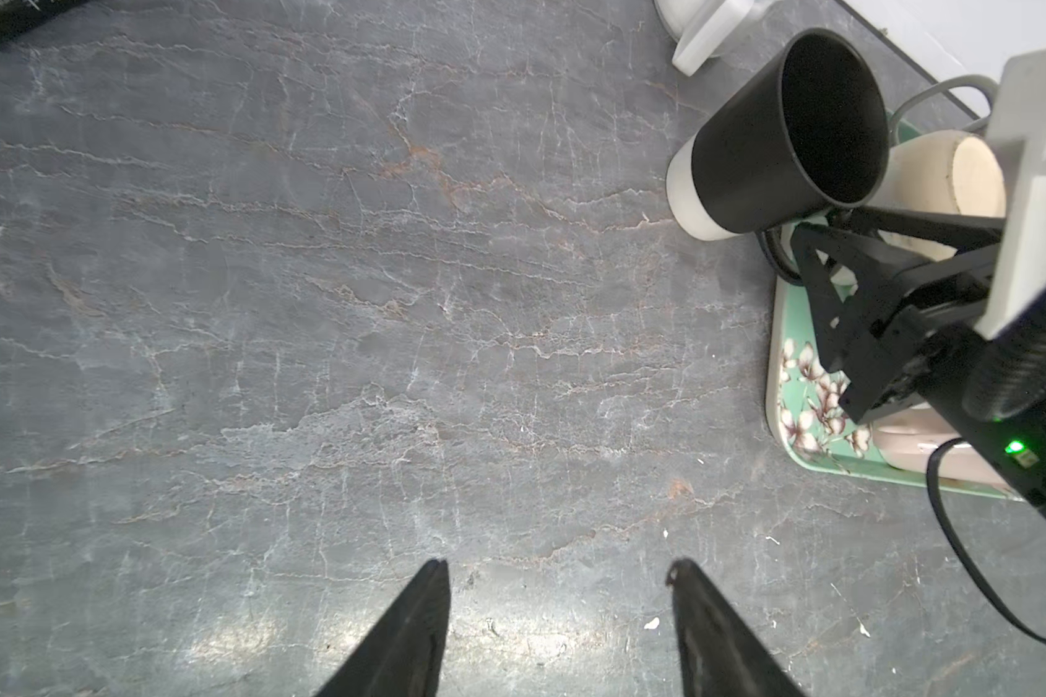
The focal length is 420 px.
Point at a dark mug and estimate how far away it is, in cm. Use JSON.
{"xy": [786, 155], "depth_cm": 20.4}
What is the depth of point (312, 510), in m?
0.204
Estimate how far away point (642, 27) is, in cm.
29.8
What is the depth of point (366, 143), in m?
0.223
